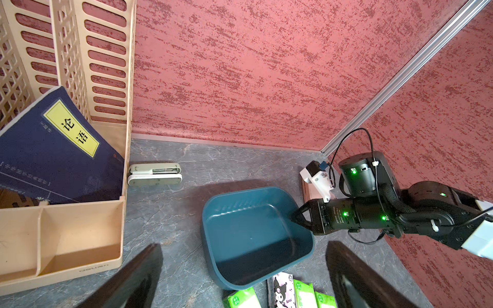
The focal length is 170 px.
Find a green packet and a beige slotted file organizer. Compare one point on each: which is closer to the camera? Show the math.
Green packet: at (244, 295), depth ≈ 30.5 cm
Beige slotted file organizer: at (67, 41), depth ≈ 25.6 cm
Compare the depths: 25.6 < 30.5
Answer: beige slotted file organizer
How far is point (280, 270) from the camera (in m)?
0.328
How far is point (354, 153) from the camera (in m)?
0.809
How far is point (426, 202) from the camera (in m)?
0.255
